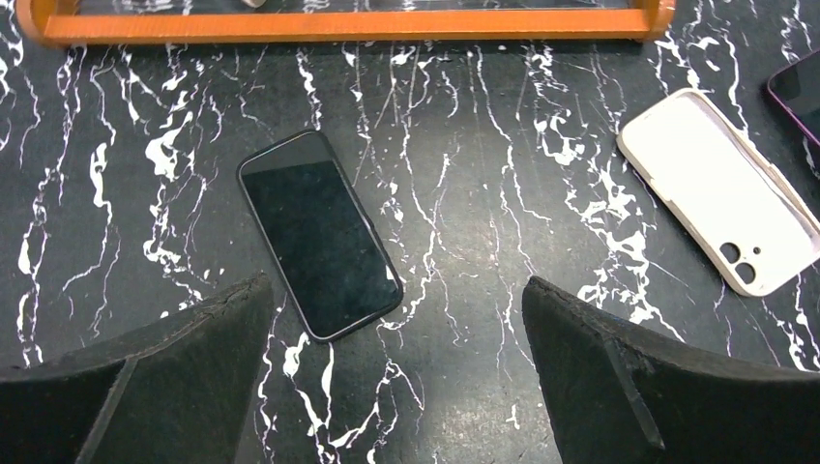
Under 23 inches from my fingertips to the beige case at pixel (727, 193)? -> yes
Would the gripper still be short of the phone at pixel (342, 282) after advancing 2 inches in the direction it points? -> yes
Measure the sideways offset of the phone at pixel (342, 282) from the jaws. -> 1.6 inches left
